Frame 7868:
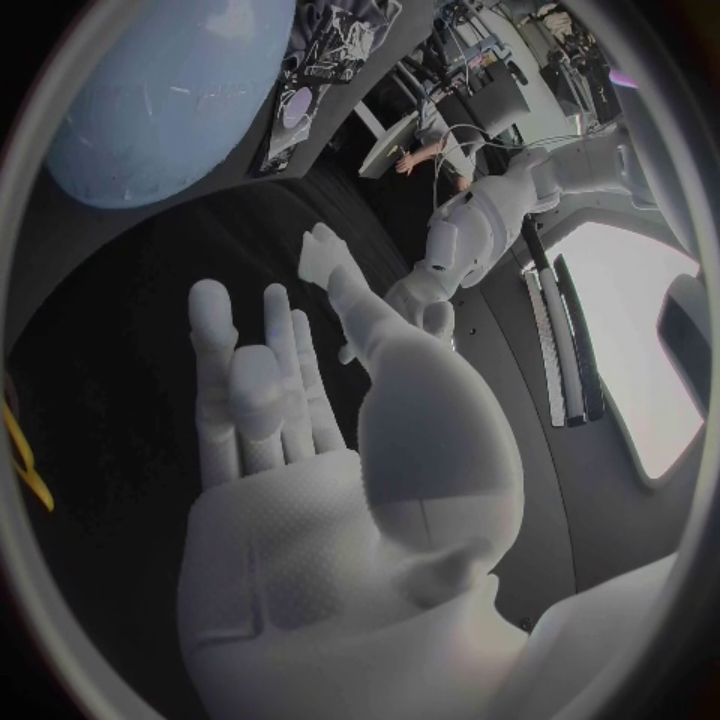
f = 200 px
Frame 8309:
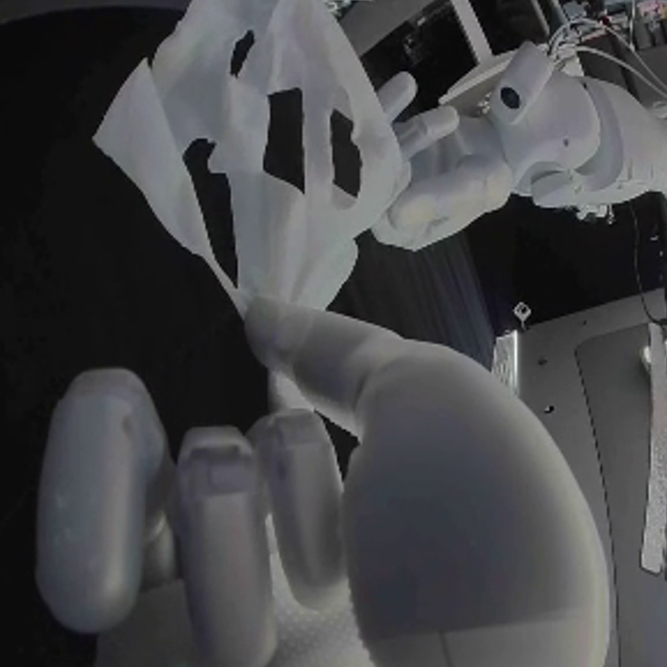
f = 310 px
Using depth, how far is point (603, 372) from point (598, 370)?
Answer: 0.04 m.
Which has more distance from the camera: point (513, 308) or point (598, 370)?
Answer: Point (513, 308).
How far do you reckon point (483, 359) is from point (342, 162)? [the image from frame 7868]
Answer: 2.52 m.
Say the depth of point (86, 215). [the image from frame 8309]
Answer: 0.44 m.
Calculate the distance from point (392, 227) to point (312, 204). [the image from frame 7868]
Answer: 1.68 m.
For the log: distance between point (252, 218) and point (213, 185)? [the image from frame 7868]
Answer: 0.56 m.
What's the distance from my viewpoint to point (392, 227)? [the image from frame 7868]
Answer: 2.56 m.
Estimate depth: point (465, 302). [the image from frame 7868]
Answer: 2.34 m.
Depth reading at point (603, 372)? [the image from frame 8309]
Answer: 1.72 m.
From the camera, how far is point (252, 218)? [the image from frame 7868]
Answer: 0.76 m.
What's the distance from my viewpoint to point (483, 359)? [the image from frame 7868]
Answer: 1.69 m.
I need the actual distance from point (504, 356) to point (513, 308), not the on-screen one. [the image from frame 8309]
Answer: 0.51 m.
